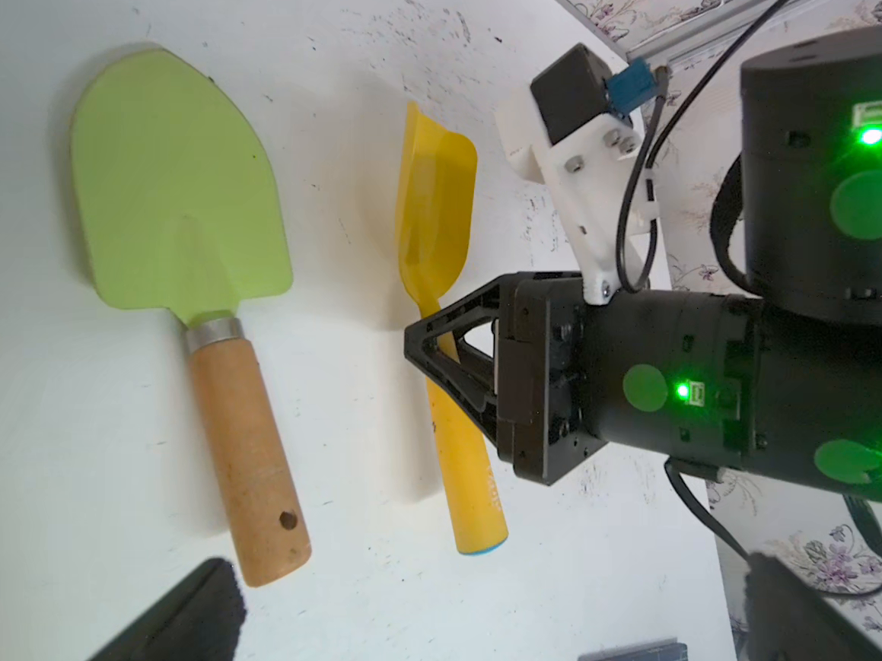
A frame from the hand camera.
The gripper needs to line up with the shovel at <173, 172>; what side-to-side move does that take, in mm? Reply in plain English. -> To line the gripper up with the shovel at <173, 172>, it needs to move 127mm to the left.
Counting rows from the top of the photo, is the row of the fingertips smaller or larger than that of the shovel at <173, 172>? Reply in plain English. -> The row number is larger for the fingertips.
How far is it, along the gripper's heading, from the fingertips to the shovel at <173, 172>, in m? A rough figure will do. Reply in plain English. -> The gripper's remaining advance to be level with the shovel at <173, 172> is 0.13m.
